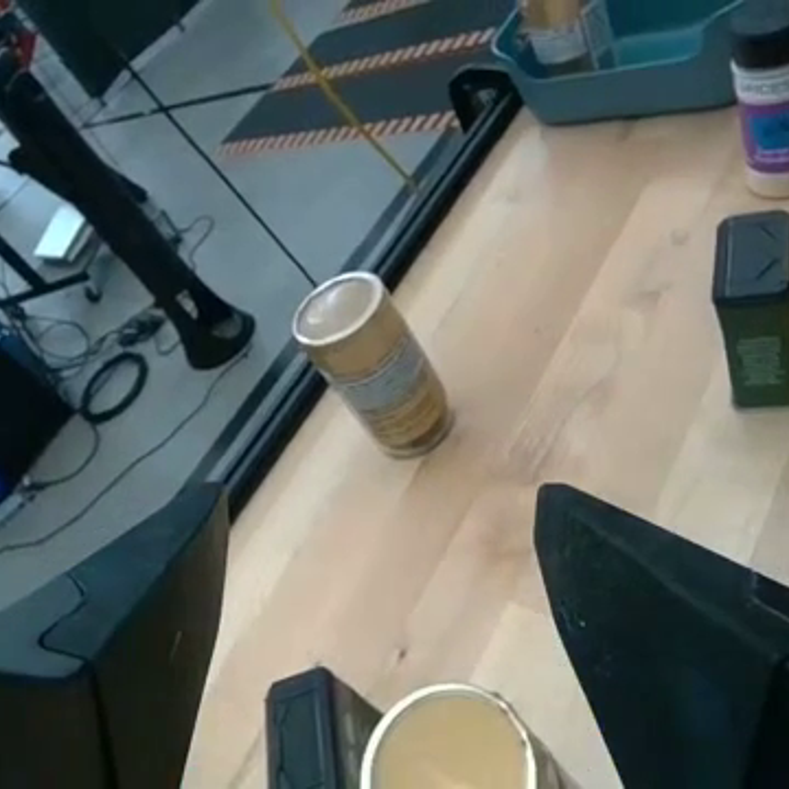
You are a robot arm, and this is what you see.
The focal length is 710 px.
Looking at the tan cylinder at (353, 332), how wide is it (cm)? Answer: 5 centimeters
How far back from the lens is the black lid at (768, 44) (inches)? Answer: 15 inches
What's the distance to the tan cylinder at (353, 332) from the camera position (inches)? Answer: 15 inches
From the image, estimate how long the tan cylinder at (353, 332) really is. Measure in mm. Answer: 122 millimeters
